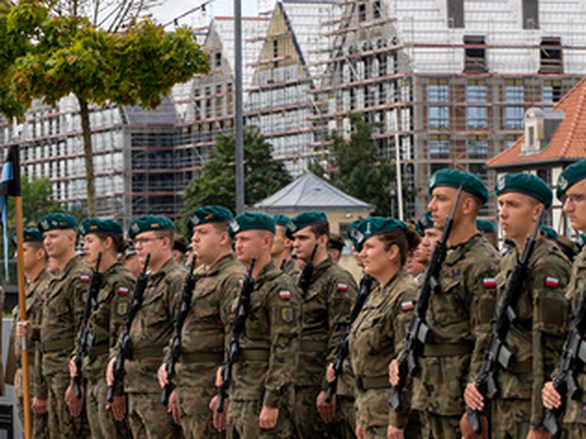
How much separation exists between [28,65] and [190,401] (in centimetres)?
1378

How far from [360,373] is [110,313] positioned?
289 centimetres

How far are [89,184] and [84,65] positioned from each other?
6.77 ft

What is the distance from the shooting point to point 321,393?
35.6 feet

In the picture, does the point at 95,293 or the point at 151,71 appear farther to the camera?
the point at 151,71

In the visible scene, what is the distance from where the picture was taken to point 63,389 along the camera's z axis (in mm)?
11849

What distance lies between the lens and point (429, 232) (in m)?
11.2

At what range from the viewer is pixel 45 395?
12.3m

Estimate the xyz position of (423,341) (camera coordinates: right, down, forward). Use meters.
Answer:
(0.60, 0.56, 8.52)

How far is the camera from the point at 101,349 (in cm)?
1156

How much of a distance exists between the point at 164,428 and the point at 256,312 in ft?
3.66

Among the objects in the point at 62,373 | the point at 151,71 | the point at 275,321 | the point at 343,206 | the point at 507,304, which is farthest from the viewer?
the point at 343,206

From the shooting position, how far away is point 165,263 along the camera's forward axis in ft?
36.6

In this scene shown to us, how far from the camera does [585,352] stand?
7431 millimetres

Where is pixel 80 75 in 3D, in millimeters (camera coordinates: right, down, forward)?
(-2685, -1828, 23403)

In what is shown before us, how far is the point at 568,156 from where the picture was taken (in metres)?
75.0

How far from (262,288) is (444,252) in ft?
6.29

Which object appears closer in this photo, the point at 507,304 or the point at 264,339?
the point at 507,304

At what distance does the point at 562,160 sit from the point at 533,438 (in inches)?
2696

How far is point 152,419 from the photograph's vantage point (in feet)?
35.6

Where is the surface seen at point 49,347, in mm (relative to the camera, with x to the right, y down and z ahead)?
(-1587, 833, 12015)

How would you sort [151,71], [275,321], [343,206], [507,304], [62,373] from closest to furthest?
[507,304], [275,321], [62,373], [151,71], [343,206]
